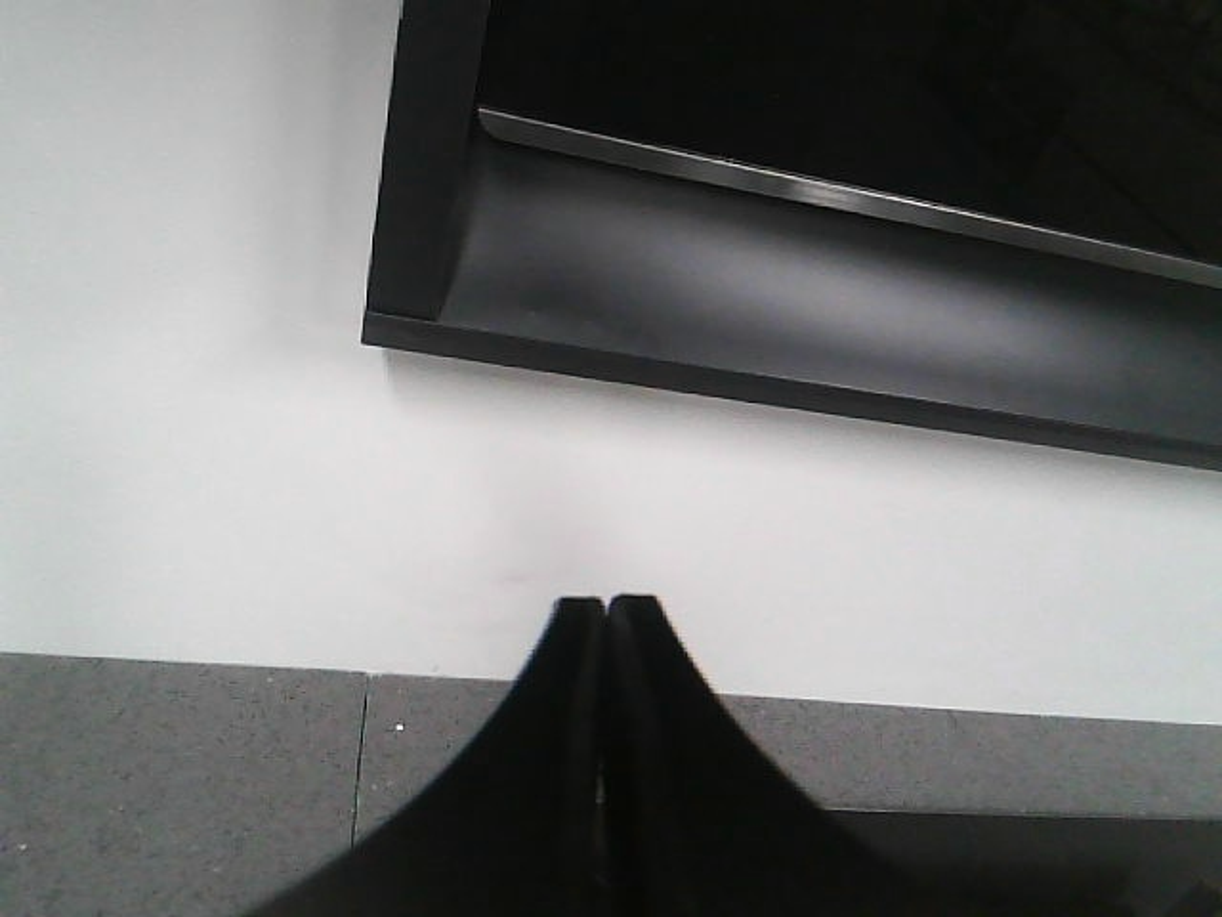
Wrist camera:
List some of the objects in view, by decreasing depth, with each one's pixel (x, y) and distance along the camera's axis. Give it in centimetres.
- black range hood: [995, 218]; 52.2 cm
- black cooktop: [1096, 119]; 49.8 cm

